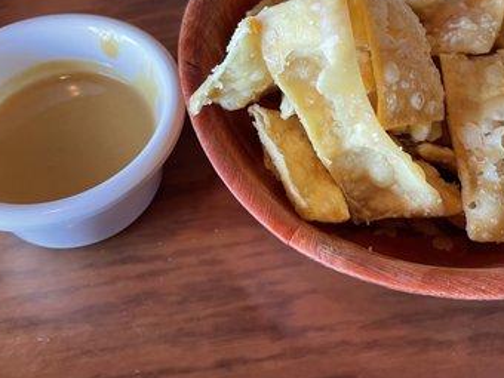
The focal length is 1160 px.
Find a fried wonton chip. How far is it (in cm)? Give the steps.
Position in the image: (341, 107)
Edge pixels: (285, 3), (398, 214)
Size in pixels = sqrt((398 - 285)^2 + (214 - 3)^2) = 239 px
Physical size: about 6.4 cm
Depth = focal length * physical size / size in pixels = 1160 * 6.4 / 239 = 31.1 cm
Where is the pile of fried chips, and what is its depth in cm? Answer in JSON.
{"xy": [424, 116], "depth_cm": 31.4}
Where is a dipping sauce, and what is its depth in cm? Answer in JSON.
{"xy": [58, 135], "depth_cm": 34.6}
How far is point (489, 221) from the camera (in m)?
0.315
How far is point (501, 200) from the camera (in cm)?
31.8
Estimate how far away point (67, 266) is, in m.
0.335
